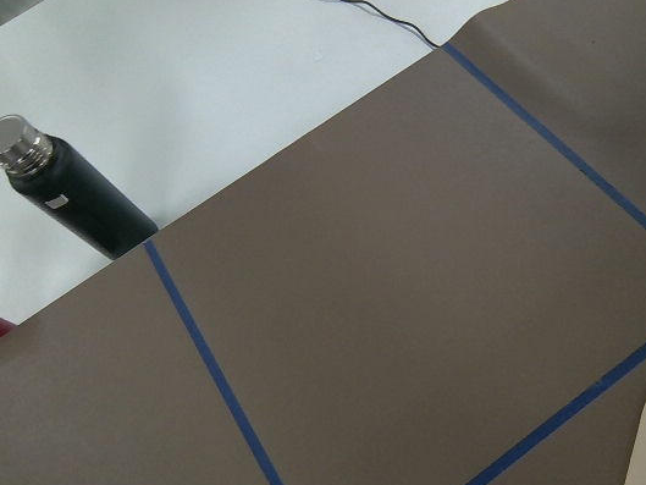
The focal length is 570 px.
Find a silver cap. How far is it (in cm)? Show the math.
Location: (26, 147)
Edges: (26, 120), (26, 174)
Span in the image = 174 - 120 = 54 px
True span ≈ 5.2 cm
Depth = focal length * true span / span in the image = 570 * 5.2 / 54 = 54.9 cm
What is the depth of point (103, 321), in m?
0.582
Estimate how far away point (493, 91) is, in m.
0.620
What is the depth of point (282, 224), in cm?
59.5
